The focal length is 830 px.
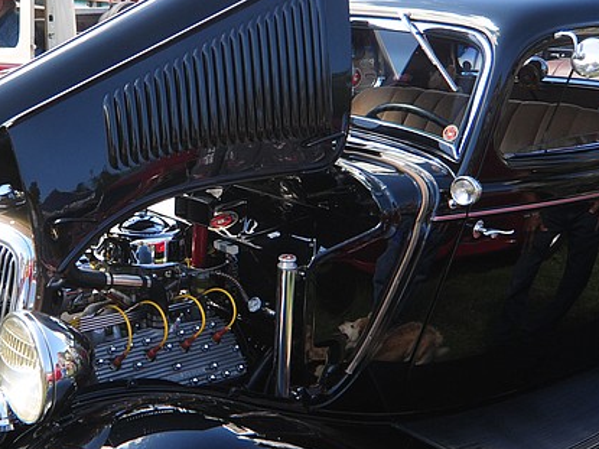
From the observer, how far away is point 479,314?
3078mm

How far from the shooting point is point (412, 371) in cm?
295

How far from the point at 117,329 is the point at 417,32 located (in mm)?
1562

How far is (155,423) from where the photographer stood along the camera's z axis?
2.05 meters

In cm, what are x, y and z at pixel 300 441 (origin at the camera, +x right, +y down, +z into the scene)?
(0, 59, 225)

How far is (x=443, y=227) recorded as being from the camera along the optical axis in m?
2.82

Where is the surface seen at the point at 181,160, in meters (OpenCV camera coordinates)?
(-0.34, -0.18, 2.34)

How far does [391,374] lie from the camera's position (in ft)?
9.49

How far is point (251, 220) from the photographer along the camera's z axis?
2927 millimetres

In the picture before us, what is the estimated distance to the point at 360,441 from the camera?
8.29 ft

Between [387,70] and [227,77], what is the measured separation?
3.48ft

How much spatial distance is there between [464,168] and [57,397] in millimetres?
1551

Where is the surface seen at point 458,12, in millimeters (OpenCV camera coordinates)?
(562, -764, 3090)

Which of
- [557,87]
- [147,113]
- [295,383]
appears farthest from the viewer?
[557,87]

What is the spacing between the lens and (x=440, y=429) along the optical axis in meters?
2.96

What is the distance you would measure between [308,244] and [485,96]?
783 millimetres

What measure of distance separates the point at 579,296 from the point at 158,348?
179cm

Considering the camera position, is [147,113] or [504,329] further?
[504,329]

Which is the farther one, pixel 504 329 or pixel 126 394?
pixel 504 329

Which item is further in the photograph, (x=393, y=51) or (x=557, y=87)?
(x=557, y=87)

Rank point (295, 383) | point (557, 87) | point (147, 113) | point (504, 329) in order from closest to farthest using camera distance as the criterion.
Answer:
point (147, 113) < point (295, 383) < point (504, 329) < point (557, 87)

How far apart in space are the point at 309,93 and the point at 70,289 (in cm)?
94

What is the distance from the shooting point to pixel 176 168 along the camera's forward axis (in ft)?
7.67
